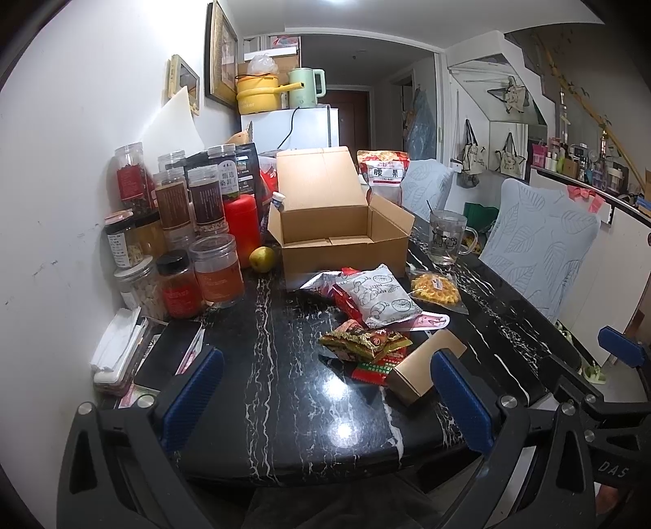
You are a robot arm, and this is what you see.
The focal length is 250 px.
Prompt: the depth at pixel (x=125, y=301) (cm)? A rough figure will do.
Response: 33 cm

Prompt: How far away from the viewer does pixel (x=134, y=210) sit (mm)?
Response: 345 mm

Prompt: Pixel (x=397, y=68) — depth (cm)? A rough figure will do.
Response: 224 cm

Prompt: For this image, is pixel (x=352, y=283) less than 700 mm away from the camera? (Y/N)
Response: Y

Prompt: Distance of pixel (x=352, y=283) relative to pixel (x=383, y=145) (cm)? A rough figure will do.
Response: 379 cm

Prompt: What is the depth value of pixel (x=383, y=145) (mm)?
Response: 3424 mm

